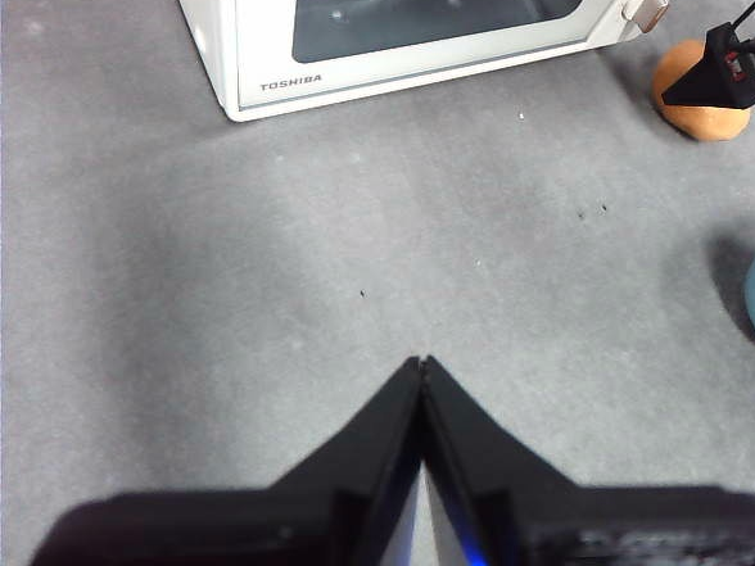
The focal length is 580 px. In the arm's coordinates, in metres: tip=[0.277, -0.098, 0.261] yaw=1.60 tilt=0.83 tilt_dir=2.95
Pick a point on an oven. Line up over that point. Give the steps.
Oven: pixel (424, 16)
Going straight down, the gripper lands at: (324, 491)
Error right in the image ≈ 0.051 m
Error up in the image ≈ 0.351 m
Image right, in the arm's axes = (cos(yaw), sin(yaw)) = (cos(1.60), sin(1.60)) = (-0.029, 1.000)
Image up, in the arm's axes = (-sin(yaw), cos(yaw)) = (-1.000, -0.029)
Move = error right × image right + error up × image up = 0.051 × (-0.029, 1.000) + 0.351 × (-1.000, -0.029) = (-0.352, 0.041) m
Target = tip + move = (0.277, -0.098) + (-0.352, 0.041) = (-0.075, -0.057) m
Distance to move = √((-0.352)² + 0.041²) = 0.354 m
Lined up already (within 0.02 m)? 0.354 ≥ 0.02, so no
